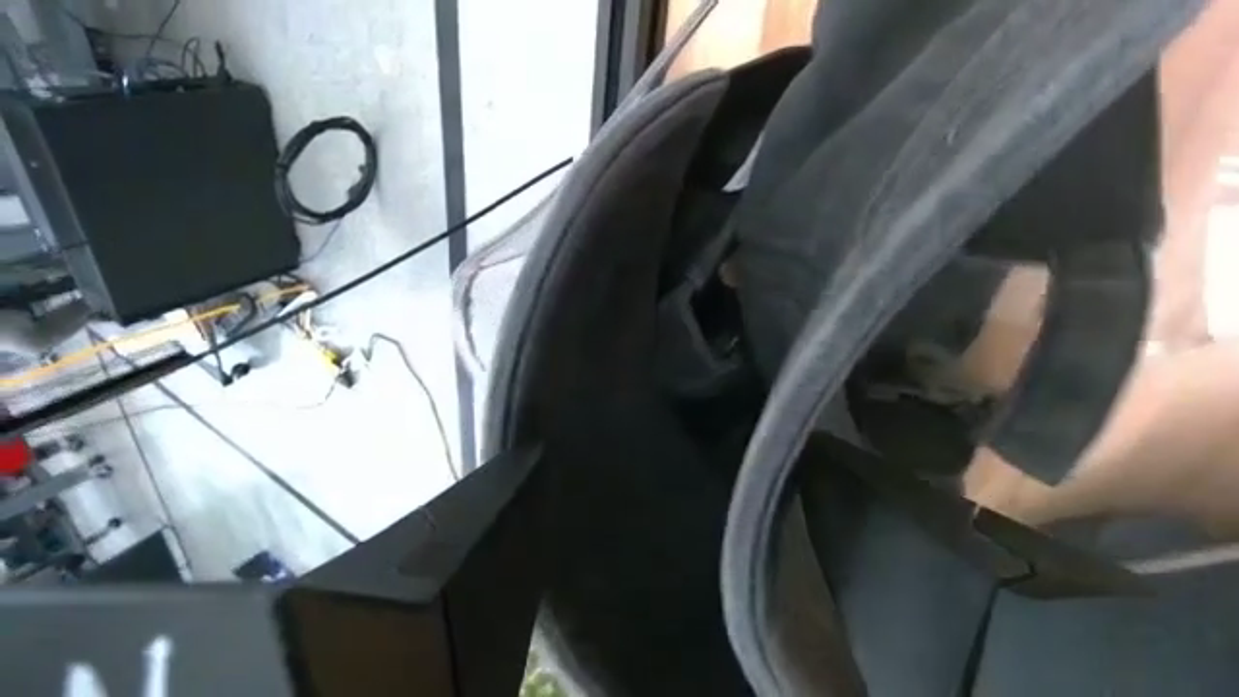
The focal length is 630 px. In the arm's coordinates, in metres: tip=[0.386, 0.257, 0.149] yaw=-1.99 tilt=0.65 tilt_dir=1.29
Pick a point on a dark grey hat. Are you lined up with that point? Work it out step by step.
Dark grey hat: pixel (775, 484)
Spot straight below the gripper: (757, 398)
Offset right in the picture ≈ 0.023 m
Offset up in the picture ≈ 0.013 m, ignoring height (the point only appears below the landing spot because of the viewpoint)
Picture right, in the arm's axes = (cos(yaw), sin(yaw)) = (cos(-1.99), sin(-1.99)) = (-0.407, -0.913)
Picture up, in the arm's axes = (-sin(yaw), cos(yaw)) = (0.913, -0.407)
Move = offset right · picture right + offset up · picture up = 0.023 · (-0.407, -0.913) + 0.013 · (0.913, -0.407) = (0.003, -0.026) m
Goal = tip + move = (0.386, 0.257) + (0.003, -0.026) = (0.389, 0.231) m
Length of the move = √(0.003² + (-0.026)²) = 0.026 m
Lined up (within 0.02 m)? 0.026 ≥ 0.02, so no
